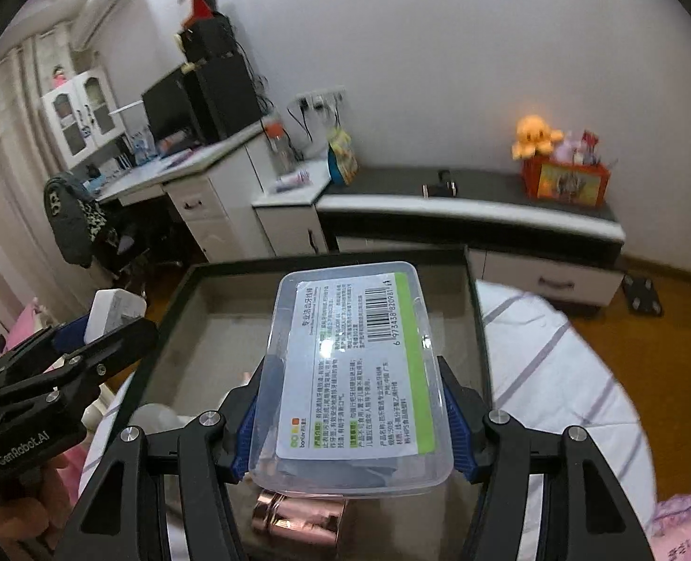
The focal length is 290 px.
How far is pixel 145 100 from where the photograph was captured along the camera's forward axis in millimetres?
1159

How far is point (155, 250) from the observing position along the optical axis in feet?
5.291

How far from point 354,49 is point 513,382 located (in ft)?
4.075

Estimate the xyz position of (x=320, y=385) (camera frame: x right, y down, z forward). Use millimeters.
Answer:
(-8, 32, 86)

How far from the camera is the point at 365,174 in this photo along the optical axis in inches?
48.11

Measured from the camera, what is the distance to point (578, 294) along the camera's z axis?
856mm

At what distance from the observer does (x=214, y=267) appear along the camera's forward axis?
0.290 m

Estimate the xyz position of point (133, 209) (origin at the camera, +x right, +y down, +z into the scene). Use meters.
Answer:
(-1.361, -0.464, 1.464)

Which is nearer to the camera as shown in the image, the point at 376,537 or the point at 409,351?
the point at 409,351

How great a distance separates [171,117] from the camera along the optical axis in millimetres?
1206

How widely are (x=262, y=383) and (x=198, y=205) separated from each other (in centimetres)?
118.6

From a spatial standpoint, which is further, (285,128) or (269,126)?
(285,128)

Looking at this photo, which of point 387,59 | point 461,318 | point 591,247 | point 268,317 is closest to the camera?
point 461,318

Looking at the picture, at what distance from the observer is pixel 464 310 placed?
0.233 metres

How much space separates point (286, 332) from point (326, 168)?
1257 millimetres

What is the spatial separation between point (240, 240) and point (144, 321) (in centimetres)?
111.7

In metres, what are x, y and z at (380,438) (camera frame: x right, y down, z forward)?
(0.009, 0.043, 0.071)

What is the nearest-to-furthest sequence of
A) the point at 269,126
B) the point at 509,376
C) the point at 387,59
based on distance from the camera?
the point at 509,376, the point at 387,59, the point at 269,126

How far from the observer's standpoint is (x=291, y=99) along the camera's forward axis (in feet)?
3.776

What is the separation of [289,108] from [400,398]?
1.422m

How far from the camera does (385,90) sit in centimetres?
99.8

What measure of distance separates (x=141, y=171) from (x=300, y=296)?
1.869m

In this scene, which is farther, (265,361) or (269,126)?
(269,126)
